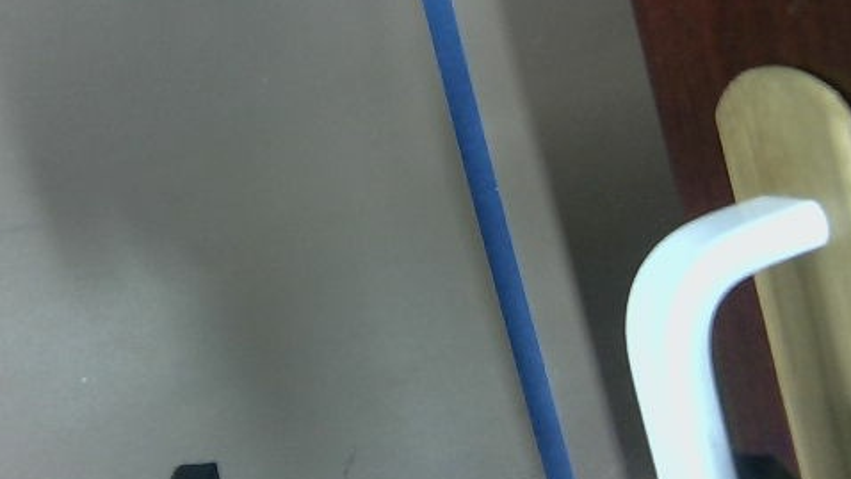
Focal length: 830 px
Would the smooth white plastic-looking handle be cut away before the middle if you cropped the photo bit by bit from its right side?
yes
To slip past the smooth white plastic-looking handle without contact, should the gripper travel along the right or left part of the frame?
left
